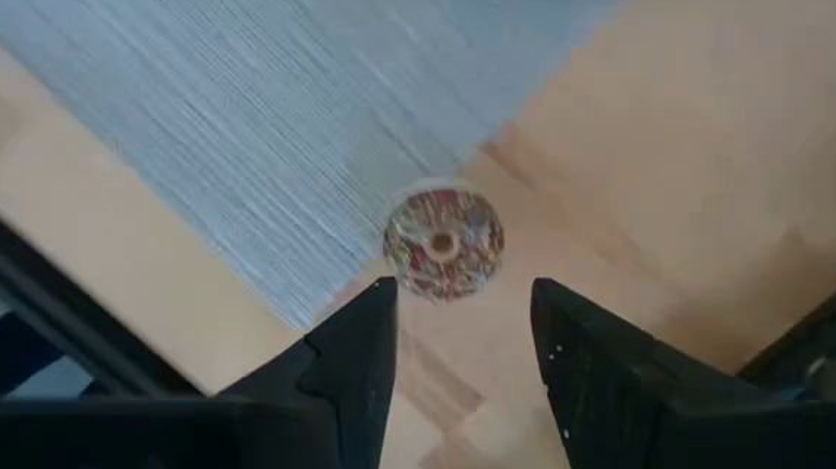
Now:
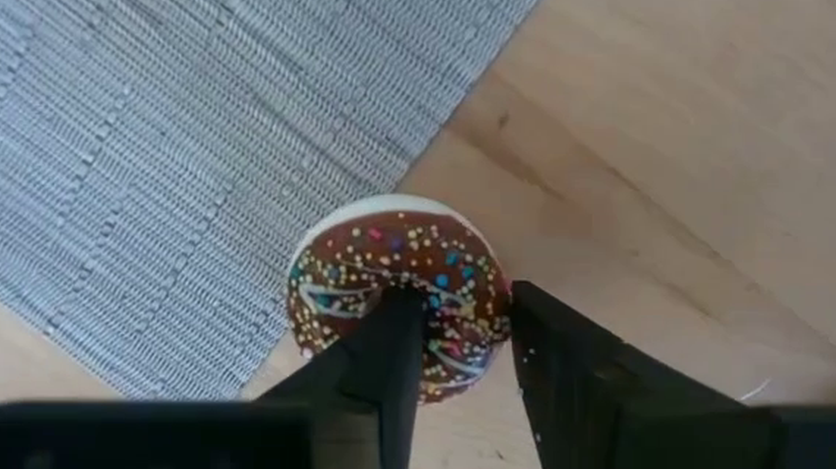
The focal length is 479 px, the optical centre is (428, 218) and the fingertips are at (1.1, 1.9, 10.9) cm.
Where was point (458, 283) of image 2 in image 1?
[482, 230]
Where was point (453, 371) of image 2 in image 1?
[472, 279]
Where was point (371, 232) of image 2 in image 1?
[440, 197]
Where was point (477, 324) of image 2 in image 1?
[489, 253]
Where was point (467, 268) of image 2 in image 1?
[488, 223]
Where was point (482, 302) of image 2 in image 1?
[493, 241]
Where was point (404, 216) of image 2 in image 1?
[457, 191]
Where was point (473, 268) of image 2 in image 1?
[490, 223]
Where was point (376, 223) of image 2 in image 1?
[443, 193]
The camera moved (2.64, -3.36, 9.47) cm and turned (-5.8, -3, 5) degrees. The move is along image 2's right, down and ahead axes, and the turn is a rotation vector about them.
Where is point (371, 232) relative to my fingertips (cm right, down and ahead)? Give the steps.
In image 1: (440, 197)
Lens distortion: small
Without the rotation = (440, 197) rotated by (5.8, 3, -5) degrees = (461, 146)
Parallax in x = 461 - 371 = 90 px
Pixels from centre = 461 - 428 = 33 px
Depth = (focal length × move right - pixels from centre × move ahead) / parallax = (479 × 2.64 - 33 × 9.47) / 90 = (1264.56 - 312.51) / 90 = 952.05 / 90 = 10.6 cm
Right of the camera = (x - centre x) × depth / focal length = (371 - 428) × 10.6 / 479 = -1.3 cm
Down from the camera = (y - centre y) × depth / focal length = (232 - 218) × 10.6 / 479 = 0.3 cm
From the fingertips = (right, down, depth) - fingertips = (-1.3, 0.3, 10.6) - (1.1, 1.9, 10.9) = (-2.4, -1.6, -0.3) cm
Between the fingers? maybe
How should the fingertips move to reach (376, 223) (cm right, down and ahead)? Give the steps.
In image 1: (443, 193)
Lens distortion: small
Without the rotation = (443, 193) rotated by (5.8, 3, -5) degrees = (464, 142)
Parallax in x = 464 - 376 = 88 px
Pixels from centre = 464 - 428 = 36 px
Depth = (focal length × move right - pixels from centre × move ahead) / parallax = (479 × 2.64 - 36 × 9.47) / 88 = (1264.56 - 340.92) / 88 = 923.64 / 88 = 10.5 cm
Right of the camera = (x - centre x) × depth / focal length = (376 - 428) × 10.5 / 479 = -1.1 cm
Down from the camera = (y - centre y) × depth / focal length = (223 - 218) × 10.5 / 479 = 0.1 cm
From the fingertips = (right, down, depth) - fingertips = (-1.1, 0.1, 10.5) - (1.1, 1.9, 10.9) = (-2.2, -1.8, -0.4) cm
Between the fingers? maybe
